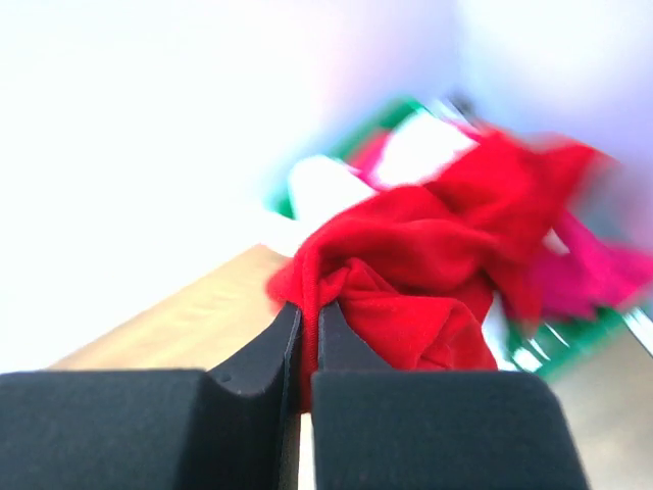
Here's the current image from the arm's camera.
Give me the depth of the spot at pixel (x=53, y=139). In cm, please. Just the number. 41
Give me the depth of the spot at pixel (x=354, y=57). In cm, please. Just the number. 47
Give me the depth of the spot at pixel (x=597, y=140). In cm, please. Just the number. 39
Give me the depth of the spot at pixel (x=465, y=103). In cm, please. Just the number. 58
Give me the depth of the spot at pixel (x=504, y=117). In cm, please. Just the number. 54
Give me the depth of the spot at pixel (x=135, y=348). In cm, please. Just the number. 63
